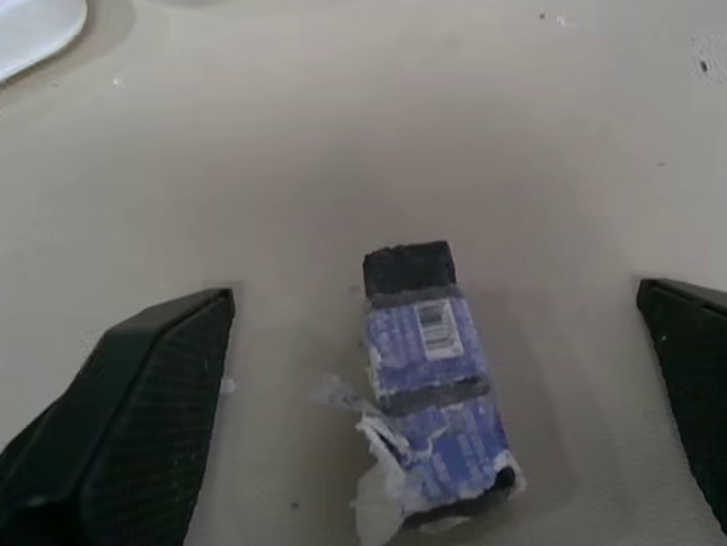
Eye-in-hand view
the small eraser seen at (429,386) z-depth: 0.082 m
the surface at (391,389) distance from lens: 0.083 m
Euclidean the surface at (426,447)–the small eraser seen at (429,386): 0.008 m
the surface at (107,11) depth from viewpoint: 0.143 m
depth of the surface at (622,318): 0.099 m
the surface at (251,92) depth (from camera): 0.129 m
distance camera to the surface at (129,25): 0.141 m
